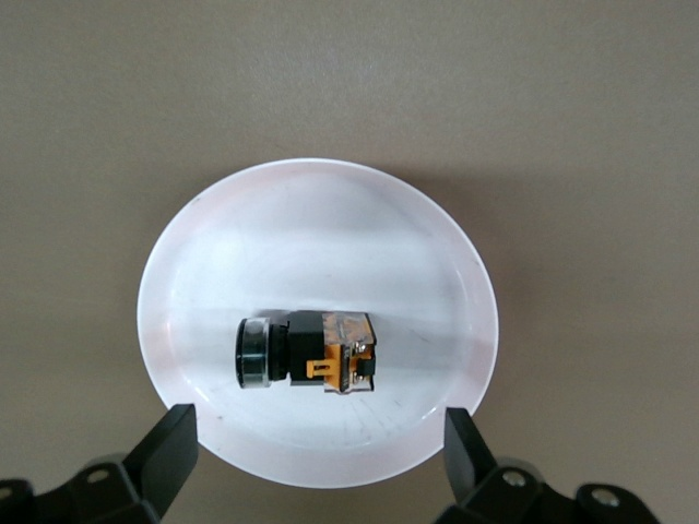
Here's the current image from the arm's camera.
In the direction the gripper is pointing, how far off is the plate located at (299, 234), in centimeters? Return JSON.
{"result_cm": 6}
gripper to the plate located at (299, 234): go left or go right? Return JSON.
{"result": "left"}
